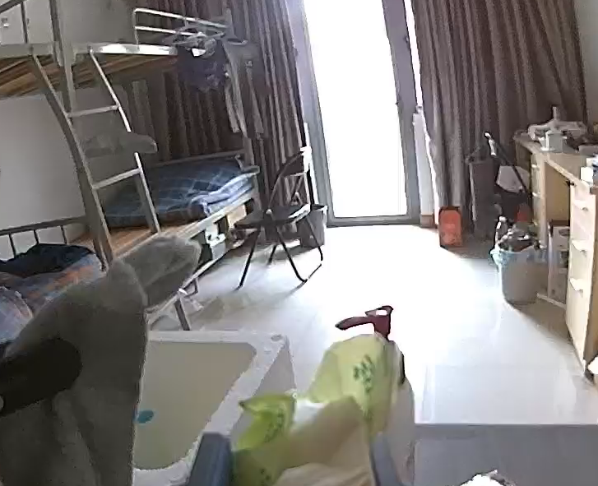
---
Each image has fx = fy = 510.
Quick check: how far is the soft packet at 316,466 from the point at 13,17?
Close to 10.5 feet.
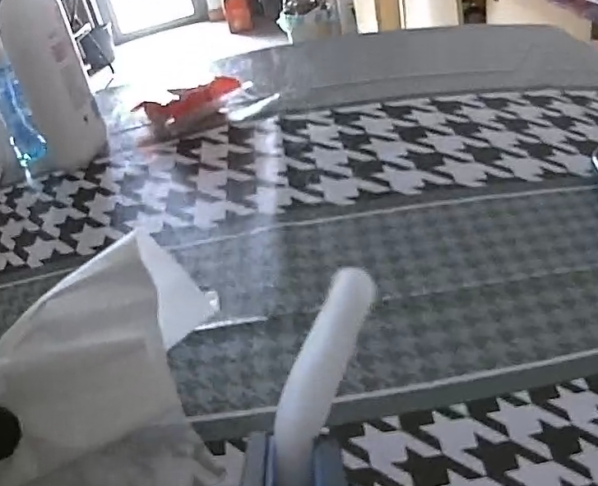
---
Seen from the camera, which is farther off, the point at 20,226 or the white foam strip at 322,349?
My answer is the point at 20,226.
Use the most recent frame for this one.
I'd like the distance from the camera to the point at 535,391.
Roughly 0.5 feet from the viewpoint.
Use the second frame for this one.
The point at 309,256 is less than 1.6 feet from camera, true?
yep
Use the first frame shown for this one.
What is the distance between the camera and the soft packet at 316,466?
The soft packet at 316,466 sits about 0.3 feet away.
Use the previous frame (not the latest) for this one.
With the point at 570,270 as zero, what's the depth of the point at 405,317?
The point at 405,317 is farther by 1.7 feet.
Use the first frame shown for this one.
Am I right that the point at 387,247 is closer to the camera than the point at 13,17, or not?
nope
